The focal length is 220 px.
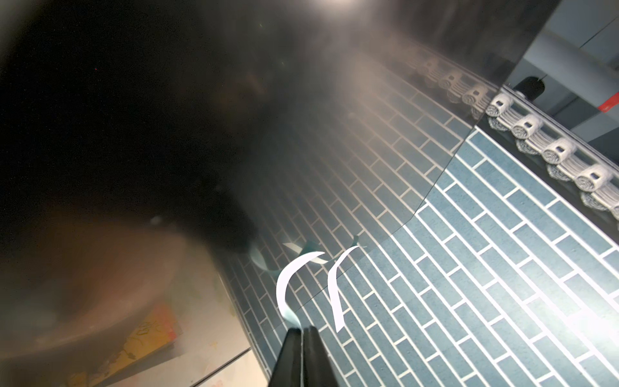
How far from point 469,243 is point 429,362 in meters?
0.286

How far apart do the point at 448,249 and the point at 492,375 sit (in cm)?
26.6

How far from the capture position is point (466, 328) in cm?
50.5

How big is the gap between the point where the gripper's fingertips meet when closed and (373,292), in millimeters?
544

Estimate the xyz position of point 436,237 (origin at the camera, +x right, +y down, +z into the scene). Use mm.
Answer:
(334, 75, 542)

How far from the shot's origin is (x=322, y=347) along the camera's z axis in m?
0.077

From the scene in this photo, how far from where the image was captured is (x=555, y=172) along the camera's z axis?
47.7 cm

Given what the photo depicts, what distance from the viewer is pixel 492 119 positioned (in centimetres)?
52.4

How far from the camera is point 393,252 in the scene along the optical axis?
0.571 meters

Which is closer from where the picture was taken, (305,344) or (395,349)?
(305,344)

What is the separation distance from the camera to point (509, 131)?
51.1 cm

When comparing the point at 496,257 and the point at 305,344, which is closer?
the point at 305,344

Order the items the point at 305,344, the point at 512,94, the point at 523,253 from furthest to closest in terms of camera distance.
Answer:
the point at 512,94 → the point at 523,253 → the point at 305,344

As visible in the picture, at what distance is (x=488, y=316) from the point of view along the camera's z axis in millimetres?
493

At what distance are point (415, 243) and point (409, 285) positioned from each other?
101 millimetres

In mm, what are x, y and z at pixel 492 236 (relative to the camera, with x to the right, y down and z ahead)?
(441, 67, 504)

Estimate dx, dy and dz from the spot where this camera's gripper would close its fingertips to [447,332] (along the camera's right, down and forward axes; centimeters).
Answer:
(34.6, 23.0, 42.1)

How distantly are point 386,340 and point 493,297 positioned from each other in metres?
0.264

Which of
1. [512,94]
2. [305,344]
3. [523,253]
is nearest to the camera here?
[305,344]

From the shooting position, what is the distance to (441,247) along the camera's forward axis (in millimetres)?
536

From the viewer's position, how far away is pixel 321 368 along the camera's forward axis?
0.222 ft

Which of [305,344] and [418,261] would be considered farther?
[418,261]

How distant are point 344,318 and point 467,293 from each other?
1.001 feet

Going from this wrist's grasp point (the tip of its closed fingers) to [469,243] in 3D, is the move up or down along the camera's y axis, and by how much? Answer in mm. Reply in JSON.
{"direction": "down", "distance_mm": 32}

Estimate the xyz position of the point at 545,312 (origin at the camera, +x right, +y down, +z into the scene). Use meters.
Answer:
(0.517, 0.212, 0.460)

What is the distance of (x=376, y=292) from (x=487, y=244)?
280 mm
